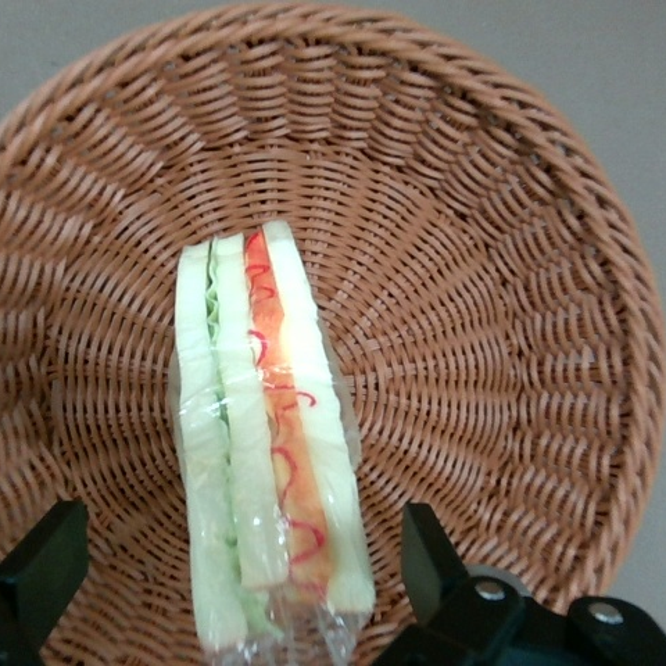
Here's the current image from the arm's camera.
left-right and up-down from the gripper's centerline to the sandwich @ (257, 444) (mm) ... right by 3, then up by 22
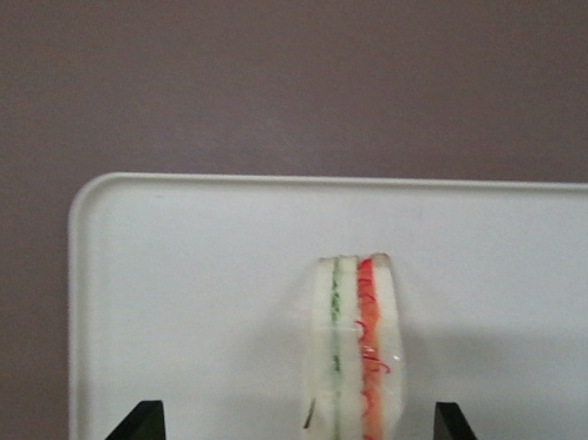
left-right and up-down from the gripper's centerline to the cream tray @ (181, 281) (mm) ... left by 94, then up by 14
